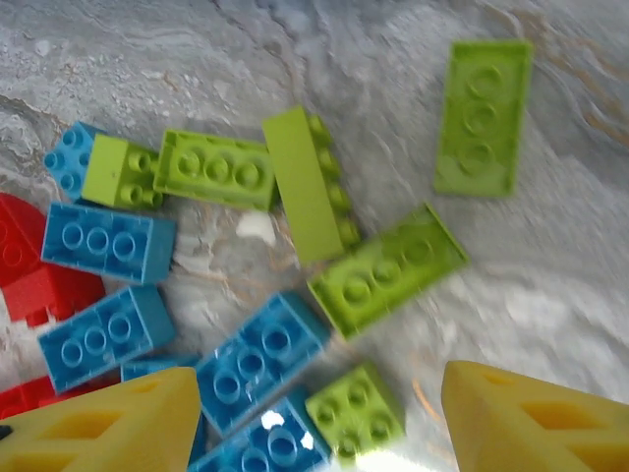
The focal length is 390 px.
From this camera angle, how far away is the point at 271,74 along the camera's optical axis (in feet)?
0.640

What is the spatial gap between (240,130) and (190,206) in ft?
0.158

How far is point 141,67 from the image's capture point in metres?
0.214

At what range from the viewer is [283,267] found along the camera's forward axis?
0.625 ft

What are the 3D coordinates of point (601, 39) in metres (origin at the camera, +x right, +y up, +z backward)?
(0.120, 0.083, -0.160)

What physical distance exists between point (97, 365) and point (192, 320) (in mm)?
50

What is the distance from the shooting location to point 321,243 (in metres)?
0.154

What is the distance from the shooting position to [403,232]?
0.543ft

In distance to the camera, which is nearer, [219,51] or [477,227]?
[477,227]

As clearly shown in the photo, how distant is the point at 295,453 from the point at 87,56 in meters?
0.243

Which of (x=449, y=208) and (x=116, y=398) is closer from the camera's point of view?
(x=116, y=398)

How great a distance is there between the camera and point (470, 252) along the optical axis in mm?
170

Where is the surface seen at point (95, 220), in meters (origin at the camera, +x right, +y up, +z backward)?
(-0.111, 0.008, -0.193)

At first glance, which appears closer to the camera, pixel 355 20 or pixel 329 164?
pixel 329 164

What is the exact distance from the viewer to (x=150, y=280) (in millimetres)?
188

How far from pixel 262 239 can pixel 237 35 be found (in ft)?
0.355

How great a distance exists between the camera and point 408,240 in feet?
0.536

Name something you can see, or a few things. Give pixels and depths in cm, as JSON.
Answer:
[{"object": "yellow-green bricks", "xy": [383, 270], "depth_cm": 16.9}]
